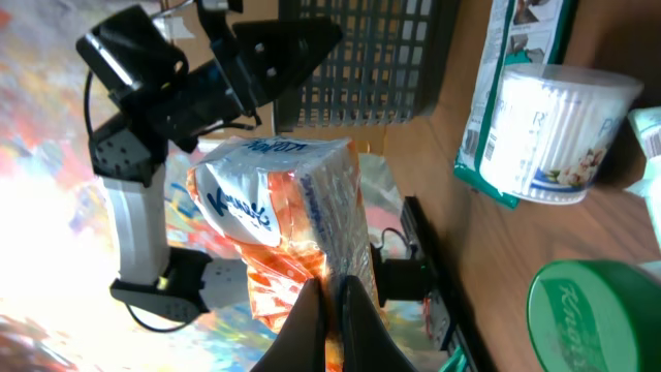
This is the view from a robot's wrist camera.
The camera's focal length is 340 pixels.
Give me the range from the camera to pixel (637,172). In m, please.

0.214 m.

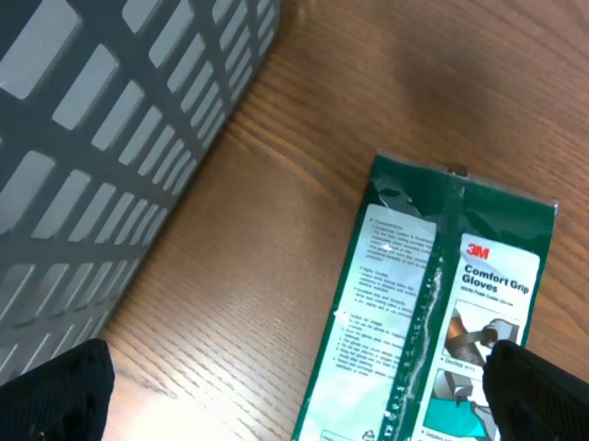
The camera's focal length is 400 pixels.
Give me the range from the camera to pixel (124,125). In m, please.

0.146 m.

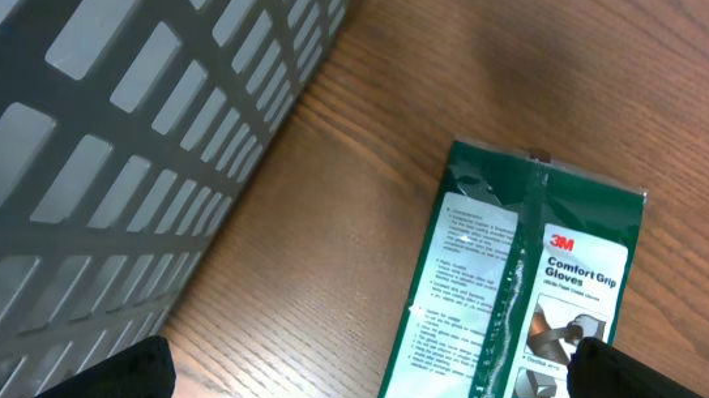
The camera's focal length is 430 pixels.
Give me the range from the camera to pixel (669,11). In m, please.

0.313 m.

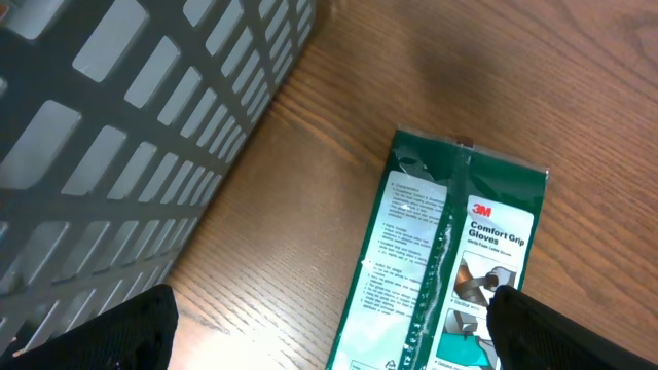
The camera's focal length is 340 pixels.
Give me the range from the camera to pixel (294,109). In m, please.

0.309 m.

